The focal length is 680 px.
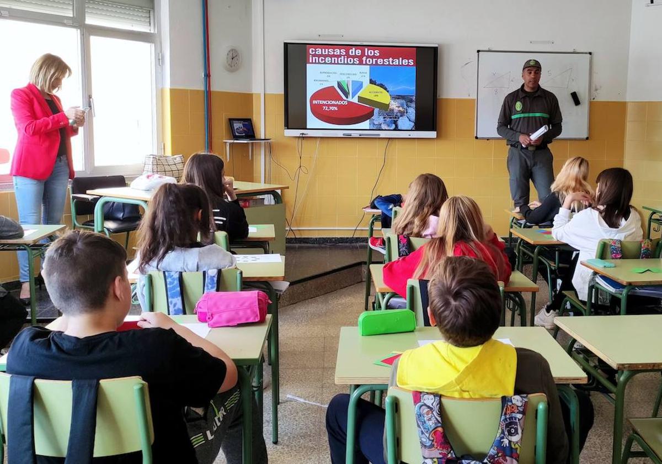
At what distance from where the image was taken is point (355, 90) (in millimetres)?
7203

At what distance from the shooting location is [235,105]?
23.6 feet

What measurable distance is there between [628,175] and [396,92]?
3.77 meters

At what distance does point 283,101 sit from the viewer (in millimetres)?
7242

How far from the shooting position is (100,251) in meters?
1.67

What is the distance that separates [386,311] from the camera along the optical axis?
229 cm

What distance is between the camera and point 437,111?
7305 mm

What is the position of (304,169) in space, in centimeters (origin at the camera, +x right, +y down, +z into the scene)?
(-28, -68, 739)

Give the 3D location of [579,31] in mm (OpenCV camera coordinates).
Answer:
(2652, -2134, 7305)

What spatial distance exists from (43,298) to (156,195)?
2.65m

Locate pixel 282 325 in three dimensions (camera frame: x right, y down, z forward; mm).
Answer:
(-340, 658, 4820)

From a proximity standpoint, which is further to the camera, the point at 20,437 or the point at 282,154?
the point at 282,154

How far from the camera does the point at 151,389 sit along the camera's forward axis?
1.61m

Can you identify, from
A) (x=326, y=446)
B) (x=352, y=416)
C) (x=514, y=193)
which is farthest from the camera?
(x=514, y=193)

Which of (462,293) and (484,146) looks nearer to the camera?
(462,293)

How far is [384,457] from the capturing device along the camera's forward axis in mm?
1786

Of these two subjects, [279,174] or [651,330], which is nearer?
[651,330]

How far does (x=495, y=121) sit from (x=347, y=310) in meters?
3.16

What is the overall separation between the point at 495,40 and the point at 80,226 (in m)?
4.57

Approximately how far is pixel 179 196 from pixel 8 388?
1388mm

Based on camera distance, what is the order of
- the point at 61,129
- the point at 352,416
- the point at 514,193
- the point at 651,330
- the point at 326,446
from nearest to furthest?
1. the point at 352,416
2. the point at 651,330
3. the point at 326,446
4. the point at 61,129
5. the point at 514,193

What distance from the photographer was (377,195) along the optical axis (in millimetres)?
7504

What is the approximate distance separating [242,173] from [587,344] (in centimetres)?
559
